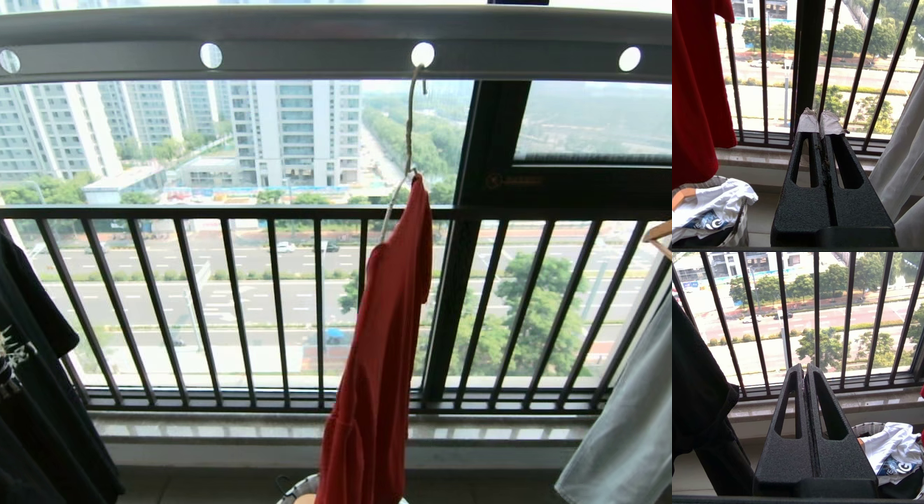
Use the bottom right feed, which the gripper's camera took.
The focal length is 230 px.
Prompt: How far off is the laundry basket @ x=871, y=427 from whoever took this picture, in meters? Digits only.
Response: 1.043

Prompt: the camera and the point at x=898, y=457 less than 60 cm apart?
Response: No

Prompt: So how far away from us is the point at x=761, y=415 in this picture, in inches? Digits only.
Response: 47.4

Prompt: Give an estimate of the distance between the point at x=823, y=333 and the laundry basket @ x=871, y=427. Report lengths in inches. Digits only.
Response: 18.9

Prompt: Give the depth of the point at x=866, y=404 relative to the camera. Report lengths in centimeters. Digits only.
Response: 120.3

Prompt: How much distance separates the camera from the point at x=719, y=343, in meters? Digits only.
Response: 1.061

